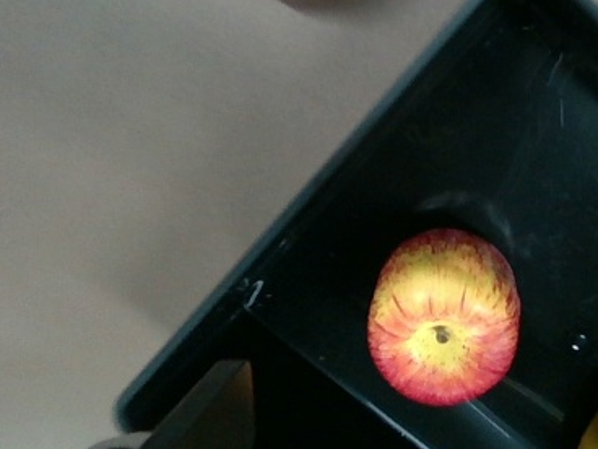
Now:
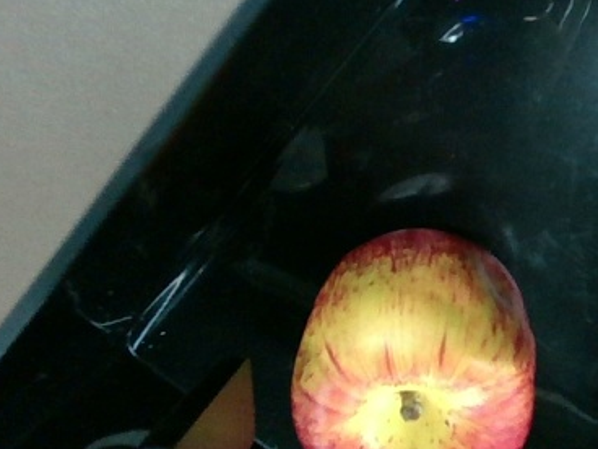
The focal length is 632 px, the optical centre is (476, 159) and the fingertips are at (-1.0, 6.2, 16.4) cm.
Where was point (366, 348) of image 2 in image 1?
[417, 298]
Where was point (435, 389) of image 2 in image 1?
[457, 324]
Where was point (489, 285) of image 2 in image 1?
[492, 264]
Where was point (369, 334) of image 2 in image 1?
[419, 289]
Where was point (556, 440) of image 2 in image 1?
[536, 379]
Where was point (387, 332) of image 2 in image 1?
[430, 288]
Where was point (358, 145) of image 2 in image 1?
[408, 172]
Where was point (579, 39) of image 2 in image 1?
[556, 107]
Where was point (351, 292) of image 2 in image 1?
[407, 264]
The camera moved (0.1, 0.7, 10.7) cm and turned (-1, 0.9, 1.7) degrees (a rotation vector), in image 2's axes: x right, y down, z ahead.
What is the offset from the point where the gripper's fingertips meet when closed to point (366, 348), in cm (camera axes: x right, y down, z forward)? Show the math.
In image 1: (417, 298)
Lens distortion: small
With the camera's turn undone = (417, 298) rotated by (1, -0.9, -1.7) degrees = (411, 289)
Disparity in y = 289 - 348 = -59 px
Pixels from centre = 289 - 159 = 130 px
Depth = (focal length * move down - pixels from centre * move ahead) / disparity = (632 * 0.7 - 130 * 10.7) / (-59) = (442.4 - 1391) / (-59) = -948.6 / (-59) = 16.1 cm
Right of the camera = (x - centre x) * depth / focal length = (366 - 476) * 16.1 / 632 = -2.8 cm
Down from the camera = (y - centre y) * depth / focal length = (348 - 159) * 16.1 / 632 = 4.8 cm
From the fingertips = (right, down, depth) - fingertips = (-2.8, 4.8, 16.1) - (-1.0, 6.2, 16.4) = (-1.8, -1.4, -0.3) cm
Between the fingers? maybe
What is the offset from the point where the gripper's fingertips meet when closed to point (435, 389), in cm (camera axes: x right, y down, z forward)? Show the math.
In image 1: (457, 324)
Lens distortion: small
With the camera's turn undone = (457, 324) rotated by (1, -0.9, -1.7) degrees = (452, 313)
Disparity in y = 313 - 389 = -76 px
Pixels from centre = 313 - 159 = 154 px
Depth = (focal length * move down - pixels from centre * move ahead) / disparity = (632 * 0.7 - 154 * 10.7) / (-76) = (442.4 - 1647.8) / (-76) = -1205.4 / (-76) = 15.9 cm
Right of the camera = (x - centre x) * depth / focal length = (435 - 476) * 15.9 / 632 = -1.0 cm
Down from the camera = (y - centre y) * depth / focal length = (389 - 159) * 15.9 / 632 = 5.8 cm
From the fingertips = (right, down, depth) - fingertips = (-1.0, 5.8, 15.9) - (-1.0, 6.2, 16.4) = (0.0, -0.4, -0.5) cm
Between the fingers? yes
